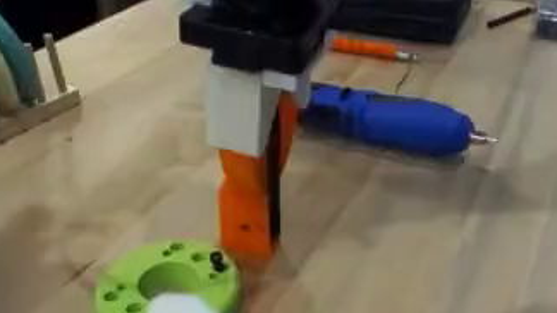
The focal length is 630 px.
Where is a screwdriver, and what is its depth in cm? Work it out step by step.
Location: (416, 126)
Edge pixels: (394, 149), (404, 96)
Span in pixels = √((404 − 394)² + (149 − 96)²) = 54 px
Real span ≈ 4.7 cm
Distance from the camera = focal length × real span / span in pixels = 630 × 4.7 / 54 = 54.8 cm
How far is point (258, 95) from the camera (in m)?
0.34
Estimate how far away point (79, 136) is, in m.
0.58
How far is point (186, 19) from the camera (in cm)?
31.6
